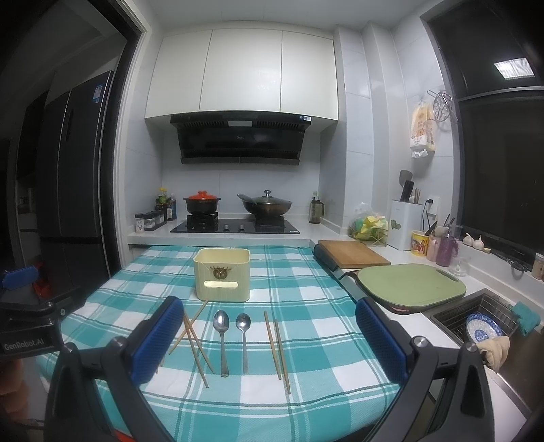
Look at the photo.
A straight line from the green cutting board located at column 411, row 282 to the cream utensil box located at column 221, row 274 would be 58.4 cm long.
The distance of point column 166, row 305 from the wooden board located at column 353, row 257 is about 75.9 cm.
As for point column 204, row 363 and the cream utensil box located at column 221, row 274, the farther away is the cream utensil box located at column 221, row 274.
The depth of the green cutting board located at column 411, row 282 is 53.7 cm.
